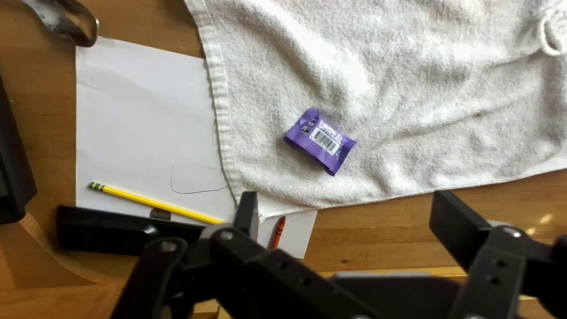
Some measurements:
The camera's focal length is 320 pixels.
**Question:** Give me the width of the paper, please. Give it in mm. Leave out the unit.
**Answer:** 149

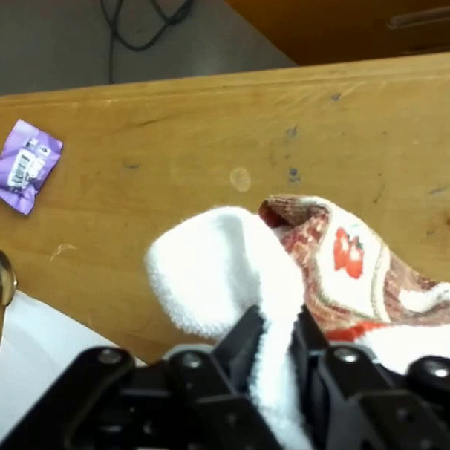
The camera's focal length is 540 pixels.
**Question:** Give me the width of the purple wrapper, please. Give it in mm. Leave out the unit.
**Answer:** 42

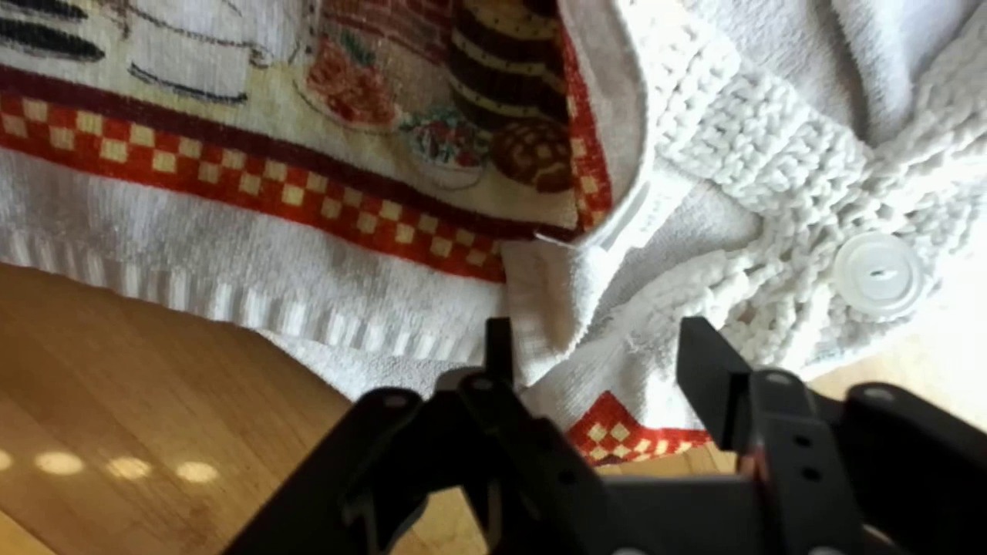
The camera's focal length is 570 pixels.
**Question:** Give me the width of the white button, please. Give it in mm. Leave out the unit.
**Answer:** 38

